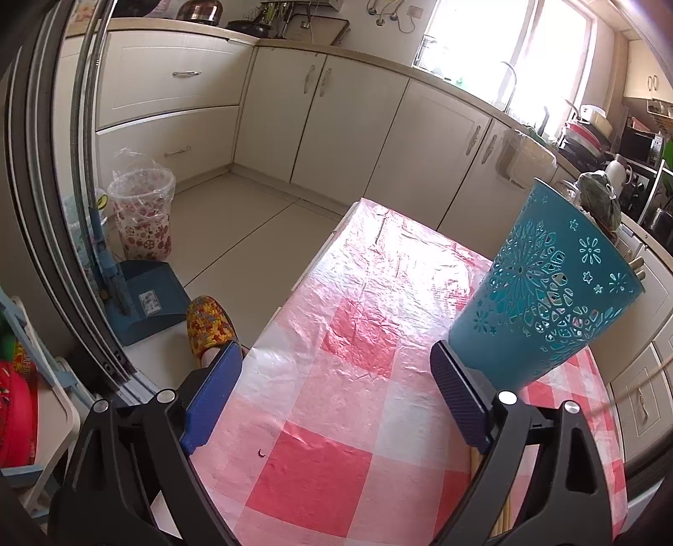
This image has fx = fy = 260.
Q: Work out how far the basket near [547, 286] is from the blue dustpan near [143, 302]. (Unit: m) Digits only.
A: 0.806
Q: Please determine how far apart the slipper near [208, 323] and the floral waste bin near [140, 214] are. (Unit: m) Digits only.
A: 0.373
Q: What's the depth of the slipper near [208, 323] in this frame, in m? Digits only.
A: 0.498
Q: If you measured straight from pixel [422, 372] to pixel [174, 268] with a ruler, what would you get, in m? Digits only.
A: 0.800
